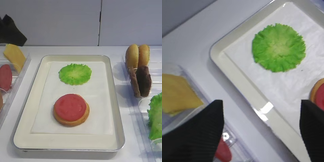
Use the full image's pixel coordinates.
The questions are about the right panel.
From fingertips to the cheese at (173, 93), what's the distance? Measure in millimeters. 214 millimeters
